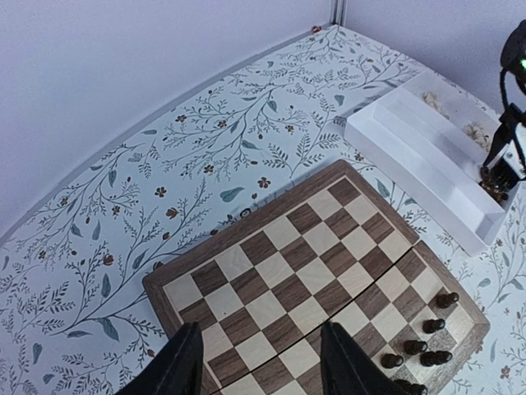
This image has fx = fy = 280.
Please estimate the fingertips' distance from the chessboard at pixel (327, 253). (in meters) The chessboard at pixel (327, 253) is located 0.205 meters from the end effector's fingertips.
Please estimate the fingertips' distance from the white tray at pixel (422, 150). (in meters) The white tray at pixel (422, 150) is located 0.389 meters from the end effector's fingertips.
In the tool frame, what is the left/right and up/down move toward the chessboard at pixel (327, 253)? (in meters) To line the gripper up with the chessboard at pixel (327, 253) in its own frame, it should move 0.070 meters right and 0.092 meters down.
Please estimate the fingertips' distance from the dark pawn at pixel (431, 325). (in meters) The dark pawn at pixel (431, 325) is located 0.226 meters from the end effector's fingertips.
